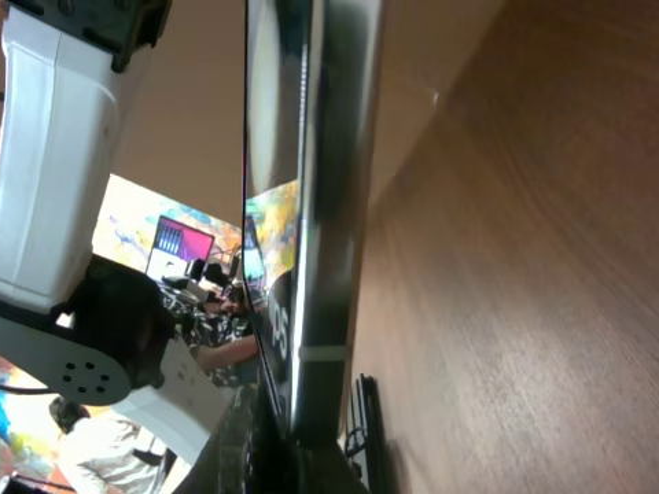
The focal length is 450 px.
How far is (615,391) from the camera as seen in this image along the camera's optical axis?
331mm

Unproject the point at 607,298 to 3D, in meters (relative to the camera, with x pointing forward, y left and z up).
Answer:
(0.362, -0.210, -0.039)

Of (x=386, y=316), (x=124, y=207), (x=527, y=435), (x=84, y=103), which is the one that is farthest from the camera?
(x=124, y=207)

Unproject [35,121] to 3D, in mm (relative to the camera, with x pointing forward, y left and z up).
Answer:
(218, 155, 66)

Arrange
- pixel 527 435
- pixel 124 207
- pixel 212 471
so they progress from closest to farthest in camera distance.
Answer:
1. pixel 212 471
2. pixel 527 435
3. pixel 124 207

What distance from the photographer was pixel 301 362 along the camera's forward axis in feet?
0.218

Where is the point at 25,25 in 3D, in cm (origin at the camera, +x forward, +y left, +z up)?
(19.5, 14.4, 10.6)

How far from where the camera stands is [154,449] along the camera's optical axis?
6.045ft

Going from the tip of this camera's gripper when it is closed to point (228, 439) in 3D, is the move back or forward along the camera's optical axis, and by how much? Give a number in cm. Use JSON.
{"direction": "back", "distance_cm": 2.7}

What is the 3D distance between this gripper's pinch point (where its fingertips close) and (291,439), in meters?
0.024

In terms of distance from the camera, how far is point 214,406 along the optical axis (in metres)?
0.388

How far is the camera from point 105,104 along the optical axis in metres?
0.221

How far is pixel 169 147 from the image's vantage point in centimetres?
76.1

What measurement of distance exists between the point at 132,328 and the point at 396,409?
367 millimetres

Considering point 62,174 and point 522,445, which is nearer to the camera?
point 62,174

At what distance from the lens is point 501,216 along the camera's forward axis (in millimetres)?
516

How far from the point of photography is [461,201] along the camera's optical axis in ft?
1.976

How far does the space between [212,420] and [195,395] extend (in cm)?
2.9

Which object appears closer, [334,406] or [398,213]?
[334,406]

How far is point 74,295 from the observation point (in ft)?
0.962

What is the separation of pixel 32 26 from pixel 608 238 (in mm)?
419

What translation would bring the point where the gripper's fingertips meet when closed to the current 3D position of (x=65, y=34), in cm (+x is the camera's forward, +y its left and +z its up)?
(10.4, 11.5, 13.6)

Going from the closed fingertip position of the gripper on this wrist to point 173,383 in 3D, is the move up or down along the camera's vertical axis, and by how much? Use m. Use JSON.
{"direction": "down", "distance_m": 0.076}

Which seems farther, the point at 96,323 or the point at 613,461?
the point at 613,461

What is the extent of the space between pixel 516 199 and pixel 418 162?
294 millimetres

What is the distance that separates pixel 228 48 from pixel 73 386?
57.2 centimetres

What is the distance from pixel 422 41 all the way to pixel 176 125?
431mm
